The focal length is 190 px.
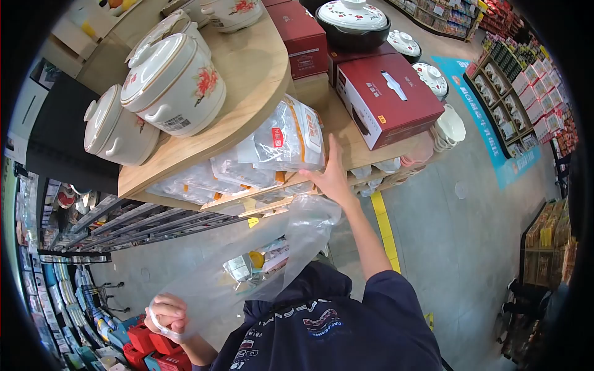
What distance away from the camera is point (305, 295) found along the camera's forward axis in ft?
1.523

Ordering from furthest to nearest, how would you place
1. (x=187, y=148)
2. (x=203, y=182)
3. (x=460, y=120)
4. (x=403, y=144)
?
1. (x=460, y=120)
2. (x=403, y=144)
3. (x=203, y=182)
4. (x=187, y=148)

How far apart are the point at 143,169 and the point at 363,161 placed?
52.7cm

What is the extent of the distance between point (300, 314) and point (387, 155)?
1.587 feet

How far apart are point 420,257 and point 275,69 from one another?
6.200ft

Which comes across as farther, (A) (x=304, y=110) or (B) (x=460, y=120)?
(B) (x=460, y=120)

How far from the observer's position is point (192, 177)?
0.347 metres

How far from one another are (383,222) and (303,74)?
1.438 meters

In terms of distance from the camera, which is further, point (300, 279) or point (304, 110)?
point (300, 279)

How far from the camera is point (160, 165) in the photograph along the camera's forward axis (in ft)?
0.793

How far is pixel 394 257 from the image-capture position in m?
1.445

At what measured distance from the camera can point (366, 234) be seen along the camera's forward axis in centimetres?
40.9

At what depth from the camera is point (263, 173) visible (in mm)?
443

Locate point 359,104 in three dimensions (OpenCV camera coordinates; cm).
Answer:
(16.7, -22.8, 43.1)

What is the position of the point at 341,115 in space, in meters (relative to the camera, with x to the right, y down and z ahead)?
(0.149, -0.245, 0.551)

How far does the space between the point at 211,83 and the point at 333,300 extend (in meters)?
0.493

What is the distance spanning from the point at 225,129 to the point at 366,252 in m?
0.385

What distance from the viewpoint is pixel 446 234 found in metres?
1.405

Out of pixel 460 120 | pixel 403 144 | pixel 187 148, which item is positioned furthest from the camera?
pixel 460 120

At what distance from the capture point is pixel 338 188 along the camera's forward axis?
0.418 metres

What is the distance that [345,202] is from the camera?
416 mm

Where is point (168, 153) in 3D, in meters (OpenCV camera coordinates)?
(-0.194, -0.061, 0.242)

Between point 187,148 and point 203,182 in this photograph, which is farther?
point 203,182
